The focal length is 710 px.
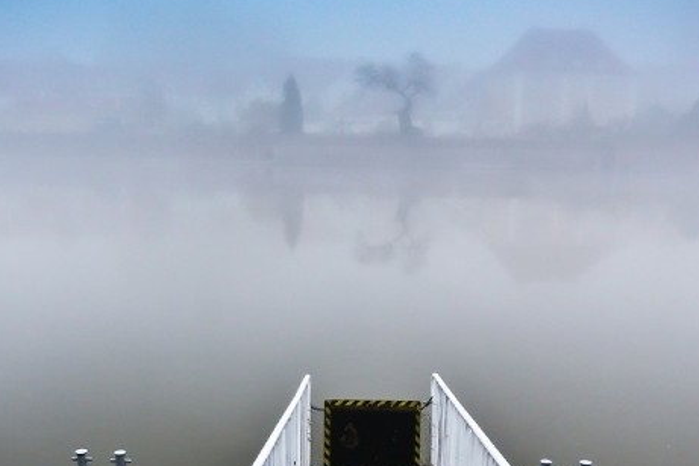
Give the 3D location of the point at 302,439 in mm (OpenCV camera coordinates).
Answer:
(-379, 1699, 5645)

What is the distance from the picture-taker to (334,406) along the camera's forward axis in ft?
21.5

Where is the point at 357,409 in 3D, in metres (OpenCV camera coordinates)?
(0.08, 1.65, 6.41)

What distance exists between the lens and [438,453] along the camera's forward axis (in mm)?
5756

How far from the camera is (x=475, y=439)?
13.7 ft

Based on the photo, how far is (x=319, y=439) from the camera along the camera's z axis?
32.9 feet

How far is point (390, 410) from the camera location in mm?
6383

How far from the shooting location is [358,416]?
20.8ft

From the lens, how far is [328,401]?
21.7 feet

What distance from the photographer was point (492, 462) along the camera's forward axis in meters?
3.75

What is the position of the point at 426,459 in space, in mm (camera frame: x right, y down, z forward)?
(1320, 3857, 11614)

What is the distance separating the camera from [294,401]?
510cm
